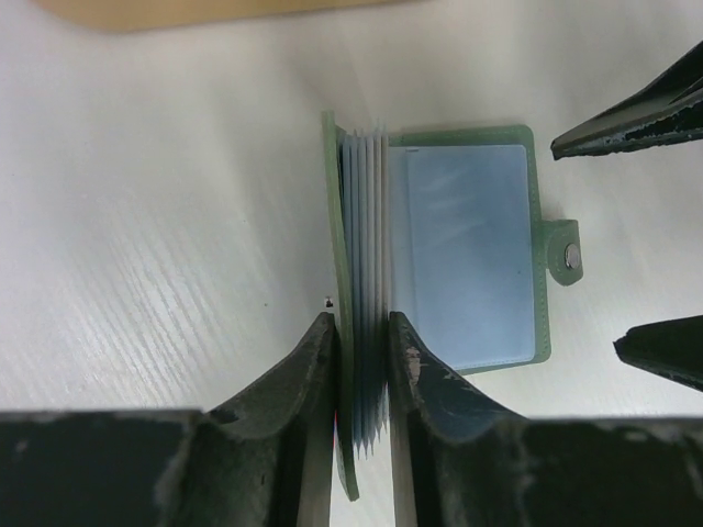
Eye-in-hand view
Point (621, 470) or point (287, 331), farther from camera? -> point (287, 331)
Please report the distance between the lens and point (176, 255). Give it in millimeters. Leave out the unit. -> 182
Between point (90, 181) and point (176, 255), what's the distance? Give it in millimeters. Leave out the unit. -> 40
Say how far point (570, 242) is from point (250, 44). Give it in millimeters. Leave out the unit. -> 157
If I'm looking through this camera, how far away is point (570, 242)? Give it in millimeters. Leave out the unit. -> 208
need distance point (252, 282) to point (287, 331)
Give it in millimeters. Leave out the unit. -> 24
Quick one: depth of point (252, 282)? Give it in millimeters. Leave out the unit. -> 188
